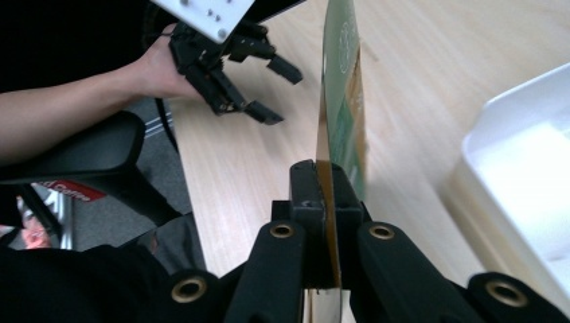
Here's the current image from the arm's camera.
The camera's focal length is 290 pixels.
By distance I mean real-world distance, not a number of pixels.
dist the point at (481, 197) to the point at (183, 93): 12in
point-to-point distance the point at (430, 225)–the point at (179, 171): 40in
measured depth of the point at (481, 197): 10in
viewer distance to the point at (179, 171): 45in
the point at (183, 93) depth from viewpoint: 13in
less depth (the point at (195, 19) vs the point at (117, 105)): the point at (195, 19)
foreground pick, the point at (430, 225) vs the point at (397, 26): the point at (430, 225)
